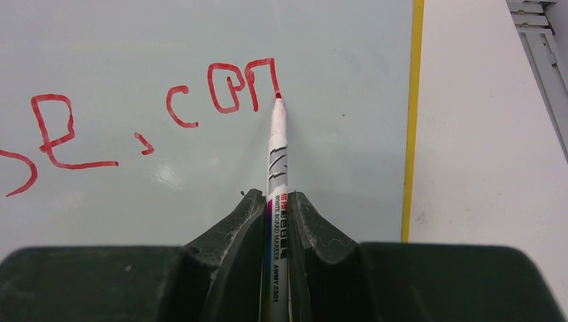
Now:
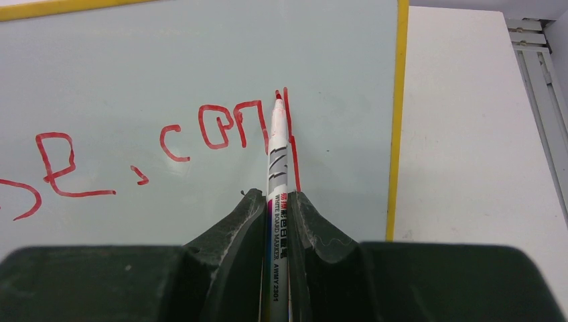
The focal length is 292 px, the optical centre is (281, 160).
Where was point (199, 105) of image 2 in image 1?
[208, 63]
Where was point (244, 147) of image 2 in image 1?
[256, 111]
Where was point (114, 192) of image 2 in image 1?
[116, 163]
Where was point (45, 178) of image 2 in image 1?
[42, 148]
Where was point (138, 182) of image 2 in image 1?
[143, 152]
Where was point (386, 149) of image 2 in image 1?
[405, 113]
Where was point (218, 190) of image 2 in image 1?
[228, 160]
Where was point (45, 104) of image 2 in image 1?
[40, 62]
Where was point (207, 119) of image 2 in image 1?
[217, 79]
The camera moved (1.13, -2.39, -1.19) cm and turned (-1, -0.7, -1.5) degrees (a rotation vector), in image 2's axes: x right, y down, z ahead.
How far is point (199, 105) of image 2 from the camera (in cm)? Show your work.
In image 1: (208, 63)
Lens distortion: small
Corrected for the turn = (208, 63) rotated by (1, 0.7, 1.5) degrees = (214, 56)
Parallax in y = 56 − 105 = -49 px
Pixels from centre = 56 − 160 = -104 px
Depth = (focal length × move down − pixels from centre × move ahead) / parallax = (292 × (-2.39) − (-104) × (-1.19)) / (-49) = (-697.88 − 123.76) / (-49) = -821.64 / (-49) = 16.8 cm
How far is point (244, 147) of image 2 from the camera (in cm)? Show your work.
In image 1: (256, 111)
Lens distortion: small
Corrected for the turn = (256, 111) rotated by (1, 0.7, 1.5) degrees = (261, 105)
Parallax in y = 105 − 147 = -42 px
Pixels from centre = 105 − 160 = -55 px
Depth = (focal length × move down − pixels from centre × move ahead) / parallax = (292 × (-2.39) − (-55) × (-1.19)) / (-42) = (-697.88 − 65.45) / (-42) = -763.33 / (-42) = 18.2 cm
